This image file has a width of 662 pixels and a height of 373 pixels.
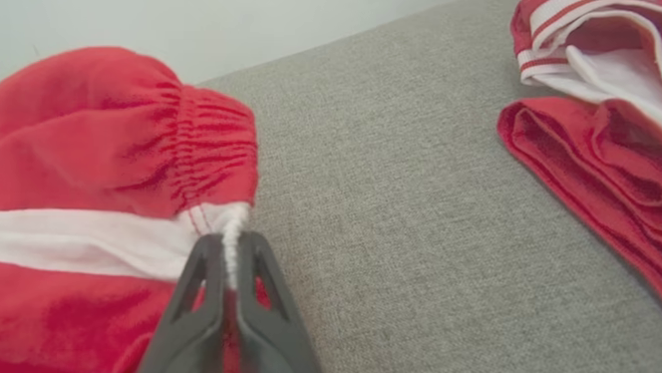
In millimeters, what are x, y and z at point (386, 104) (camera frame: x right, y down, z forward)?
(26, -40, 253)

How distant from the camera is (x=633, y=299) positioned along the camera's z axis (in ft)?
0.47

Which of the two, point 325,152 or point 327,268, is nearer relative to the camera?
point 327,268

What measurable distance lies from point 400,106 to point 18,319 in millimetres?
193

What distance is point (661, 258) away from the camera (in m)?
0.14

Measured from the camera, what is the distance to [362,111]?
253mm

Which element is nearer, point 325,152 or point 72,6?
point 325,152

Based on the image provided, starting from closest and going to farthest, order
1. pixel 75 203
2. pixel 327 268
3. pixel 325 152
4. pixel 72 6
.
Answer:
pixel 75 203, pixel 327 268, pixel 325 152, pixel 72 6

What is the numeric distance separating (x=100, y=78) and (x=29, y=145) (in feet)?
0.08

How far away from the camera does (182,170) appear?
0.11 meters

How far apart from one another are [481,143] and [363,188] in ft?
0.17

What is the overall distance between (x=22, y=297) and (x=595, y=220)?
16.4cm

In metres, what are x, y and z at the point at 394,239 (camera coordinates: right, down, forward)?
(0.022, 0.019, 0.176)

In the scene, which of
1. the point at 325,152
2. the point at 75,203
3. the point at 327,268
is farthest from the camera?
the point at 325,152

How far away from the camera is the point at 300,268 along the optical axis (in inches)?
6.74

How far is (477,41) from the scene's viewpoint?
0.29 meters

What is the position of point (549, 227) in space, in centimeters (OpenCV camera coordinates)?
(6.9, 1.4, 16.9)

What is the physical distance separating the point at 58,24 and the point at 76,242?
1.429ft

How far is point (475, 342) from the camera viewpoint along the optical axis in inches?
5.53

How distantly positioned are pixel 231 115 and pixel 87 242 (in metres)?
0.05

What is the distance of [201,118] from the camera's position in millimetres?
117

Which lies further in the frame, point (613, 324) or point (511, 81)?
point (511, 81)

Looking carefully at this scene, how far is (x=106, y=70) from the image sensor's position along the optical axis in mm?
120
